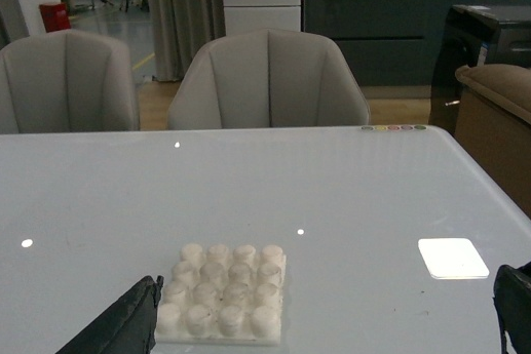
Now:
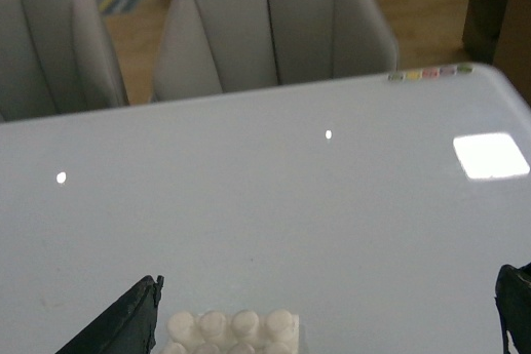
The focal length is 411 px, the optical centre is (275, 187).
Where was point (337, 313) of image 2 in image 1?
[316, 257]
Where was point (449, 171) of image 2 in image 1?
[406, 183]
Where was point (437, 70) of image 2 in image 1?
[399, 126]
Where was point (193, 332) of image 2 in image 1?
[202, 256]
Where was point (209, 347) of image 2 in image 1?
[214, 264]
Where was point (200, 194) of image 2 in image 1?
[206, 185]
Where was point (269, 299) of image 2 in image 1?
[262, 247]
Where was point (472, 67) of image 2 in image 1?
[426, 126]
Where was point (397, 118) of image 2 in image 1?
[367, 151]
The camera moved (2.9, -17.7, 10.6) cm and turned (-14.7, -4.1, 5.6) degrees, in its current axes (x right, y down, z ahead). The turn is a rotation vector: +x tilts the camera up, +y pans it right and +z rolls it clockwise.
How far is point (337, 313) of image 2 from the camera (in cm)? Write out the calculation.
Same point in image 1: (316, 257)
Lens distortion: small
With the camera's turn undone = (316, 257) rotated by (14.7, 4.1, -5.6) degrees = (347, 145)
Shift in y = 145 - 313 = -168 px
Pixels from centre = 145 - 187 = -42 px
Depth = (focal length * move down - pixels from centre * move ahead) / shift = (411 * (-17.7) - (-42) * 10.6) / (-168) = (-7274.7 - (-445.2)) / (-168) = -6829.5 / (-168) = 40.7 cm
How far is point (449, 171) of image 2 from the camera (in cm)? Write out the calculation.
Same point in image 1: (406, 183)
Lens distortion: small
With the camera's turn undone = (406, 183) rotated by (14.7, 4.1, -5.6) degrees = (439, 58)
Shift in y = 58 - 171 = -113 px
Pixels from centre = 58 - 187 = -129 px
Depth = (focal length * move down - pixels from centre * move ahead) / shift = (411 * (-17.7) - (-129) * 10.6) / (-113) = (-7274.7 - (-1367.4)) / (-113) = -5907.3 / (-113) = 52.3 cm
